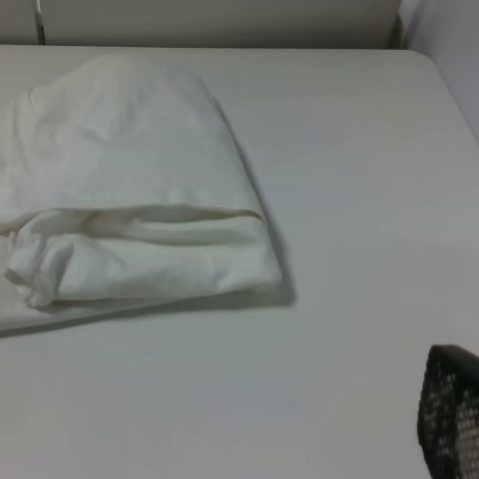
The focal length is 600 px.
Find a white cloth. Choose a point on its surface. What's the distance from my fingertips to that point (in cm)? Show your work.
Where the fingertips would meet: at (190, 397), depth ≈ 12.0 cm
White cloth: at (131, 204), depth ≈ 46.4 cm
Ahead = object depth − fingertip depth = 46.4 − 12.0 = 34.4 cm
Right of the fingertips ≈ -3.3 cm
Down from the fingertips ≈ -6.1 cm
Straight-line distance = √(ahead² + right² + down²) = √(34.4² + (-3.3)² + (-6.1)²) = 35.1 cm
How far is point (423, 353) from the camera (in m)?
0.411
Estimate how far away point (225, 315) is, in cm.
43.1
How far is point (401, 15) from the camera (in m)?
0.670
